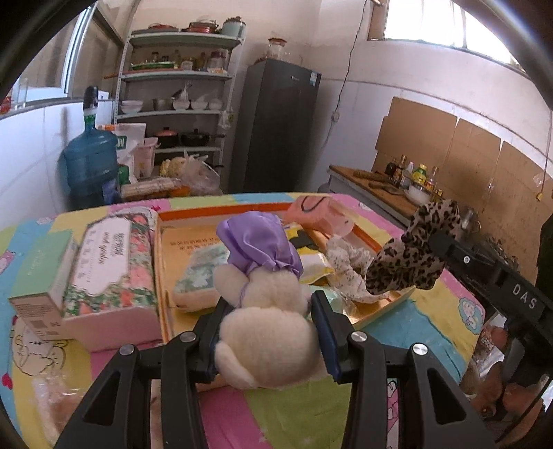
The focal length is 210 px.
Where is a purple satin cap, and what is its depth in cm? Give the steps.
Pixel: (256, 240)
Edge pixels: (228, 262), (287, 238)
Apparent size = √((287 - 228)² + (262 - 238)²) = 64 px
Actual size ≈ 3.4 cm
Distance = focal length · actual size / apparent size = 210 · 3.4 / 64 = 11.2 cm
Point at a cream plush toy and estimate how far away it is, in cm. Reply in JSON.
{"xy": [268, 346], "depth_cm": 7.5}
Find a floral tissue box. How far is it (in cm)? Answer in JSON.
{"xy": [110, 301], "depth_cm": 11.1}
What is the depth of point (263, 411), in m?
0.122
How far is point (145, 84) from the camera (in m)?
1.254
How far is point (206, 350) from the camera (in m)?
0.068
